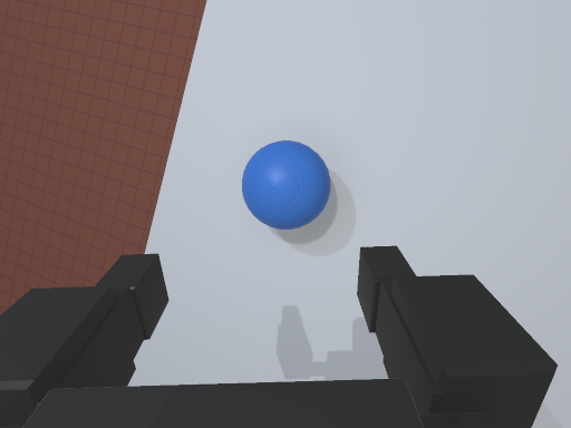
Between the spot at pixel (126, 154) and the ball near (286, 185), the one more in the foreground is the ball near (286, 185).
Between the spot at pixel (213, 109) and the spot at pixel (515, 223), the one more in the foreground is the spot at pixel (515, 223).
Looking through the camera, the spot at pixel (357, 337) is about 270 mm away.
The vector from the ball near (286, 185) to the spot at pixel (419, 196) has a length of 113 mm.
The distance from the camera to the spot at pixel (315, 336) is 279 mm.
